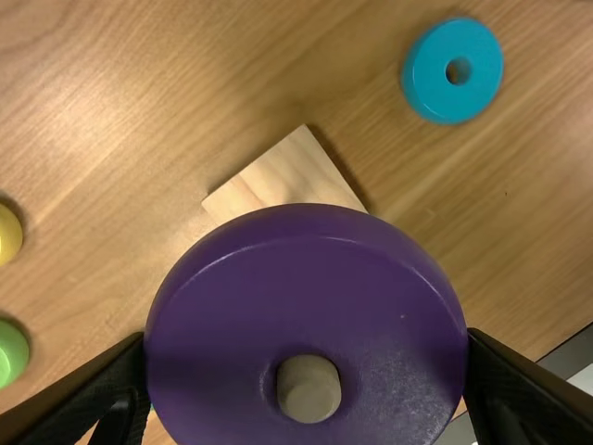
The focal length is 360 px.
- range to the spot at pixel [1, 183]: 241 millimeters.
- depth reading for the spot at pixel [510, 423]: 63 millimeters.
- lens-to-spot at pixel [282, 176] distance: 233 millimeters.
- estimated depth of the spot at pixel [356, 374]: 82 millimeters.
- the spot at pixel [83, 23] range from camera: 220 millimeters.
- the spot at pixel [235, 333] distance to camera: 80 millimeters.
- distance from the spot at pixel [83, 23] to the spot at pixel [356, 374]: 254 millimeters.
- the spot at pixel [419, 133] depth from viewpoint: 250 millimeters.
